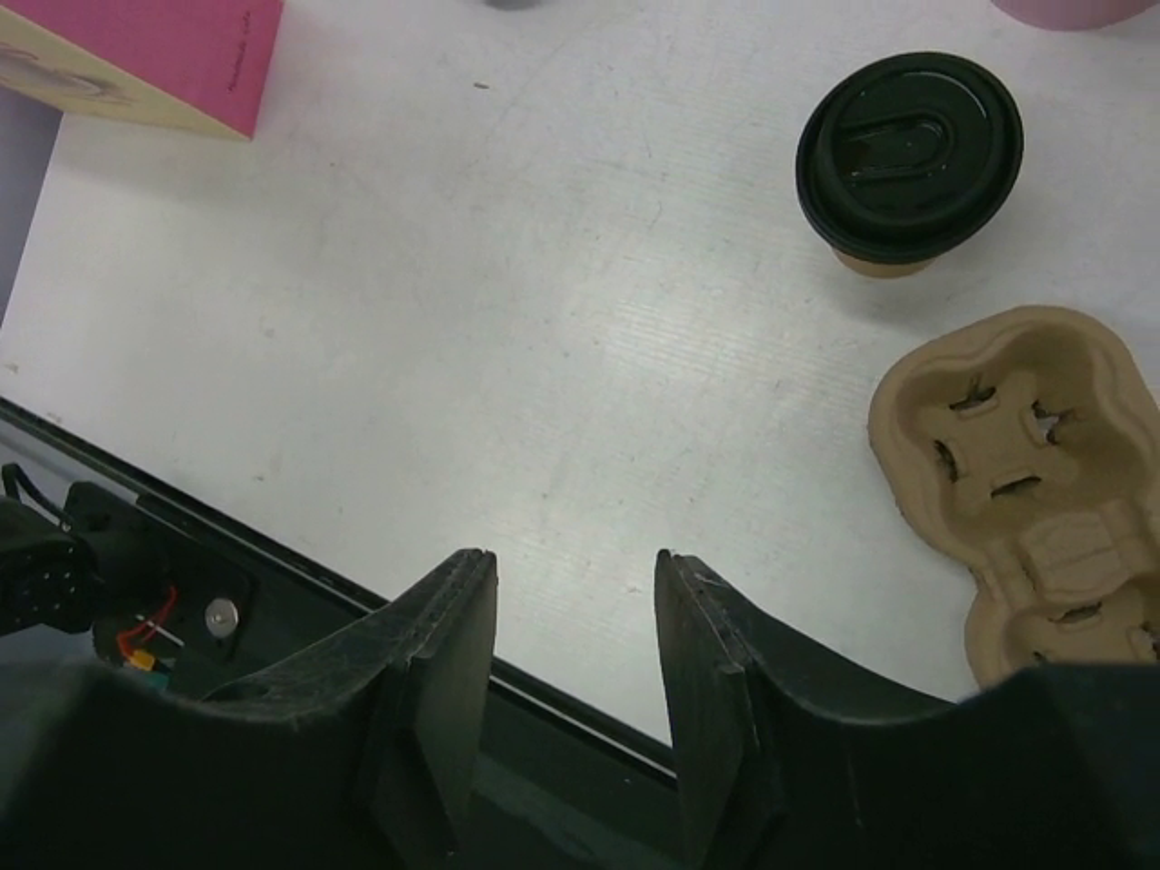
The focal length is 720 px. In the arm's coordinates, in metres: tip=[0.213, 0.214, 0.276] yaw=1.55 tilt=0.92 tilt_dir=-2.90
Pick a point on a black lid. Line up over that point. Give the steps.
Black lid: at (912, 145)
Where the gripper would land: (723, 469)
Gap right in the picture ~ 0.088 m
Gap up in the picture ~ 0.138 m
Picture right, in the arm's axes = (cos(yaw), sin(yaw)) = (cos(1.55), sin(1.55)) = (0.021, 1.000)
Picture up, in the arm's axes = (-sin(yaw), cos(yaw)) = (-1.000, 0.021)
Move = gap right * picture right + gap up * picture up = 0.088 * (0.021, 1.000) + 0.138 * (-1.000, 0.021) = (-0.136, 0.091) m
New position = tip + move = (0.213, 0.214) + (-0.136, 0.091) = (0.077, 0.305) m
Length of the move = sqrt((-0.136)**2 + 0.091**2) = 0.164 m
Lined up before moving (within 0.02 m)? 0.164 >= 0.02, so no
